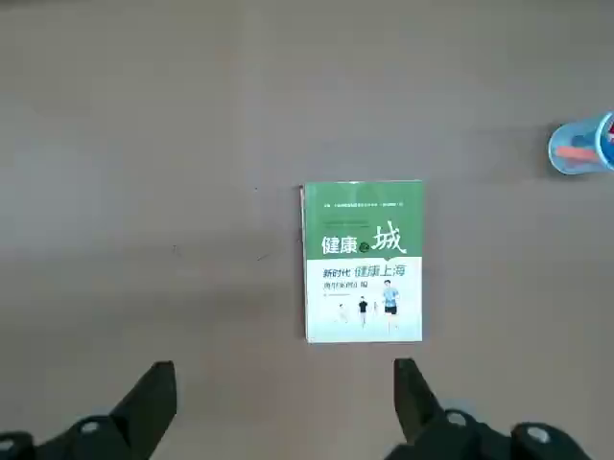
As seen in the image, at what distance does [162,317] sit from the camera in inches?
23.13

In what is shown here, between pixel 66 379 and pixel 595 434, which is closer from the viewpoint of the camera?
pixel 66 379

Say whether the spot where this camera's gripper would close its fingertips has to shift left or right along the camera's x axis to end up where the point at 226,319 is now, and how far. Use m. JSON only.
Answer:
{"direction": "left", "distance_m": 0.121}

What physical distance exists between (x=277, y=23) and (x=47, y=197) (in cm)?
44.4

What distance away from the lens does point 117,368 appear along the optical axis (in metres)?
0.591

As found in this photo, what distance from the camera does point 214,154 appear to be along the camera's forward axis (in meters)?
0.573

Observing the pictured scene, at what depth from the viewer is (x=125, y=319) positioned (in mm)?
585

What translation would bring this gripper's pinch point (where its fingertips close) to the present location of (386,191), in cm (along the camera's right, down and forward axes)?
(12.2, -11.4, 38.7)

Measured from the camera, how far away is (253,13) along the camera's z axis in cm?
56.0

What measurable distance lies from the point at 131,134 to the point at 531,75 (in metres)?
0.631

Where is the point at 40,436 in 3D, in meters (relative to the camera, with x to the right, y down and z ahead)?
(-0.429, 0.329, 0.592)

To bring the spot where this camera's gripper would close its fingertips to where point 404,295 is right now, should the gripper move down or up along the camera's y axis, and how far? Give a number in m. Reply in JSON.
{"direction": "down", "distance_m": 0.041}

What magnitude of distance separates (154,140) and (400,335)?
0.479 m

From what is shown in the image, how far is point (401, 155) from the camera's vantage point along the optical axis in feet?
1.911

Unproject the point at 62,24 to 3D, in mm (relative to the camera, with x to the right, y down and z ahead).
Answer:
(-366, -310, 551)

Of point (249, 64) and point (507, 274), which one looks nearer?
point (249, 64)

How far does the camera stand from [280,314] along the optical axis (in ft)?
1.946

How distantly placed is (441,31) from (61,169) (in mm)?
624

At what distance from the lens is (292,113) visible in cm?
57.2

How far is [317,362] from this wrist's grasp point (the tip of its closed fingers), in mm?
473

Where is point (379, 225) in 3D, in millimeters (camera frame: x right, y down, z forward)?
(105, -9, 547)

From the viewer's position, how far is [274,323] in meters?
0.594

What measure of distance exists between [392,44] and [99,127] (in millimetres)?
469

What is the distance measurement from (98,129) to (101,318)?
0.967 ft

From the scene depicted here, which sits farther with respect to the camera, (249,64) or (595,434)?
(595,434)
